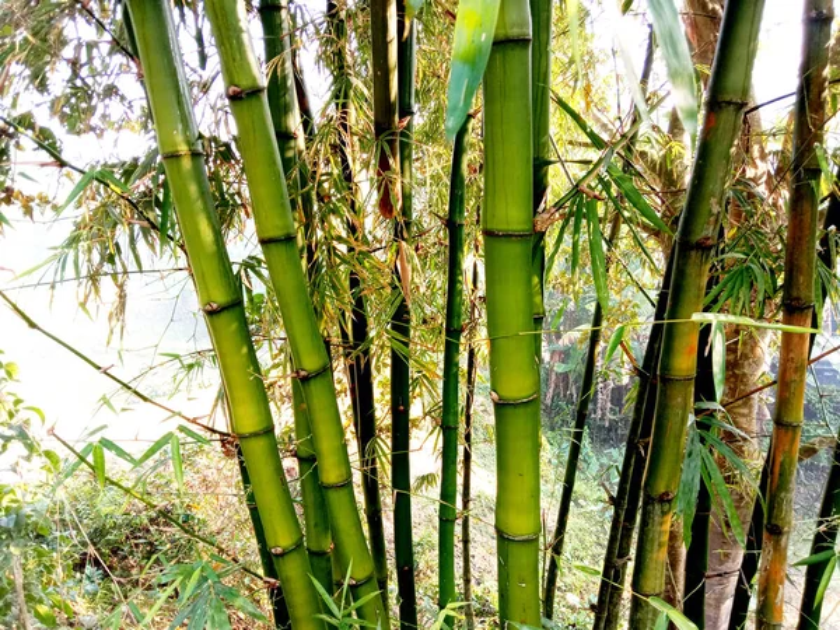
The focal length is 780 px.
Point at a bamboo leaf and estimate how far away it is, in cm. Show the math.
Location: (748, 322)
Opposite edges: (692, 315), (818, 332)
Size in the image = sqrt((818 - 692)**2 + (332 - 315)**2) = 127 px
Physical size ~ 19.4 cm
Distance = focal length * physical size / size in the image = 780 * 19.4 / 127 = 119.1 cm
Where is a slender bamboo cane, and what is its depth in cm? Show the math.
Location: (585, 394)
Opposite edges: (548, 616), (653, 37)
Size in the image = sqrt((653 - 548)**2 + (616 - 37)**2) = 588 px
Physical size ~ 159.1 cm
Distance = focal length * physical size / size in the image = 780 * 159.1 / 588 = 211.1 cm
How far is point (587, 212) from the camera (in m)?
1.42
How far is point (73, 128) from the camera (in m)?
2.12
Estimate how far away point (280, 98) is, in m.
1.58
